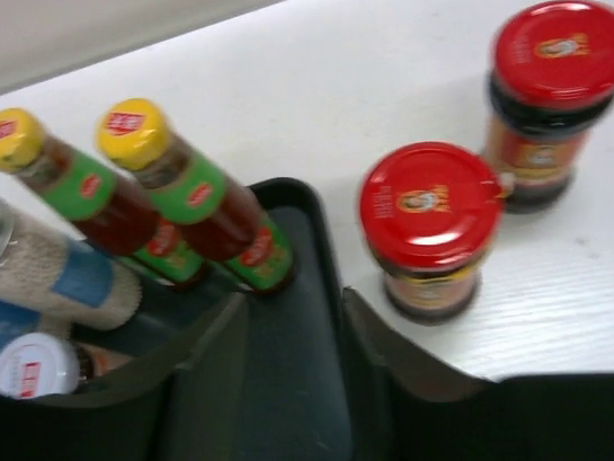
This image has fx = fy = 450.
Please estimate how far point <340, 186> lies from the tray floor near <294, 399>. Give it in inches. ~6.9 inches
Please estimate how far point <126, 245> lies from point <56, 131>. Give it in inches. ~11.7 inches
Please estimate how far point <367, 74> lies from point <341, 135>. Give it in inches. ~2.8 inches
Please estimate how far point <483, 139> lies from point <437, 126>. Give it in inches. ~1.6 inches
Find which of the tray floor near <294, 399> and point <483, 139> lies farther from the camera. point <483, 139>
